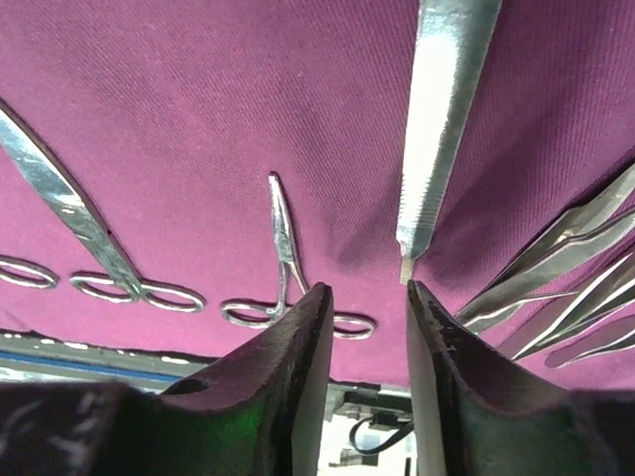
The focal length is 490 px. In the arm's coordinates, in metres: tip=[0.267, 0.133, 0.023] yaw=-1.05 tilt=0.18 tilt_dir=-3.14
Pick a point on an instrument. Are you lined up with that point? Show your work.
Instrument: at (39, 165)
Where the gripper would land: (371, 270)
Error right in the image ≈ -0.079 m
Error up in the image ≈ 0.047 m
Image right, in the arm's axes = (cos(yaw), sin(yaw)) = (cos(-1.05), sin(-1.05)) = (0.498, -0.867)
Image up, in the arm's axes = (-sin(yaw), cos(yaw)) = (0.867, 0.498)
Move = error right · image right + error up · image up = -0.079 · (0.498, -0.867) + 0.047 · (0.867, 0.498) = (0.001, 0.092) m
Target = tip + move = (0.267, 0.133) + (0.001, 0.092) = (0.268, 0.225) m
Distance to move = √(0.001² + 0.092²) = 0.092 m
Lined up (within 0.02 m)? 0.092 ≥ 0.02, so no
